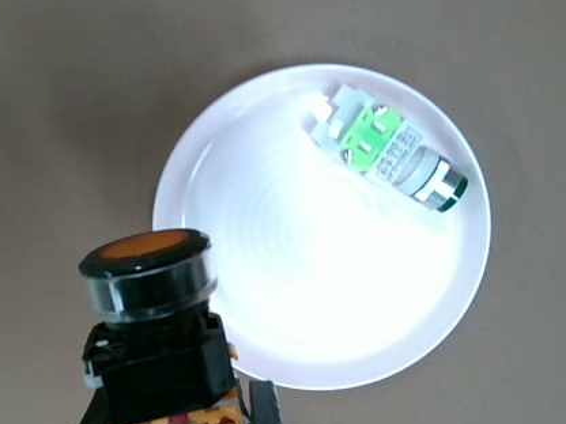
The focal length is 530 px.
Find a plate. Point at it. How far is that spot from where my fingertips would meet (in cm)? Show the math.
Where the fingertips would meet: pixel (186, 408), depth ≈ 16.4 cm
Plate: pixel (346, 279), depth ≈ 31.0 cm
Ahead = object depth − fingertip depth = 31.0 − 16.4 = 14.6 cm
Right of the fingertips ≈ 8.4 cm
Down from the fingertips ≈ -2.3 cm
Straight-line distance = √(ahead² + right² + down²) = √(14.6² + 8.4² + (-2.3)²) = 17.0 cm
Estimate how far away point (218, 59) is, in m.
0.297
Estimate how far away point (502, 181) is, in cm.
29.5
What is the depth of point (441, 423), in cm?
32.4
